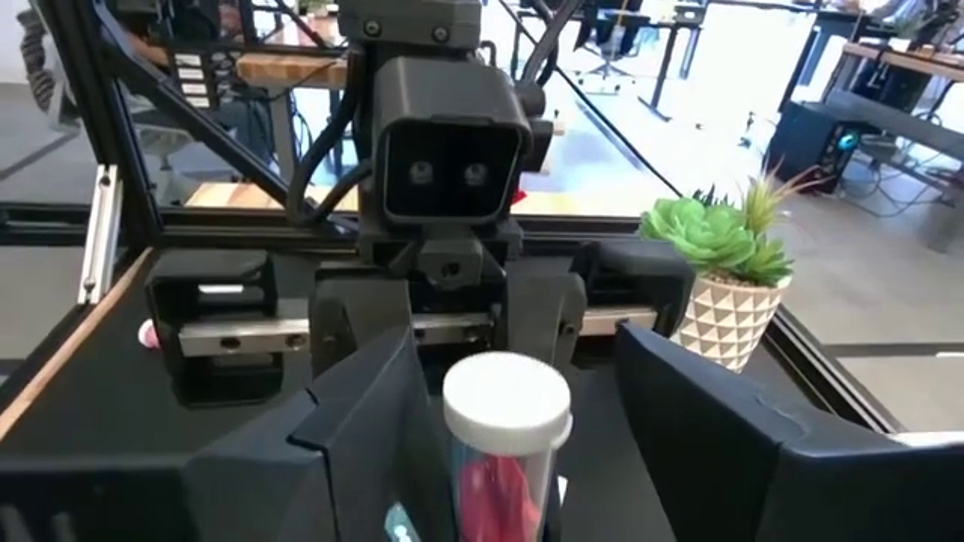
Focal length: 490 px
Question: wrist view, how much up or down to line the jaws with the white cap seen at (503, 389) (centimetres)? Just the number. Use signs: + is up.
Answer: -0.3

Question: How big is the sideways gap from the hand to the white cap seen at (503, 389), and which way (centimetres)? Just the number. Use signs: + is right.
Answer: -0.5

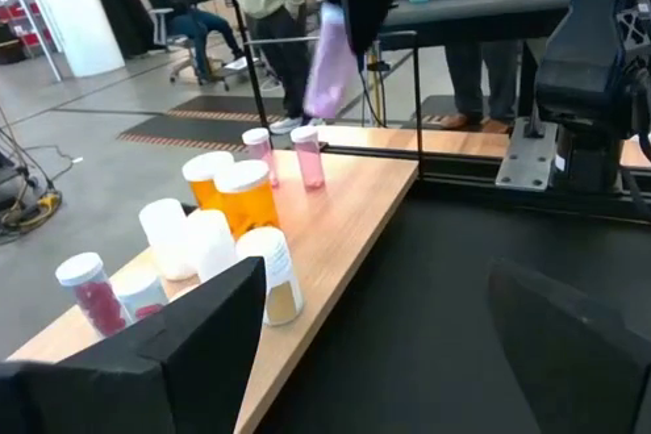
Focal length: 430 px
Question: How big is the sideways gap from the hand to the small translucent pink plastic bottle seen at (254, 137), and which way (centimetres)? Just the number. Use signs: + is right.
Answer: -9.7

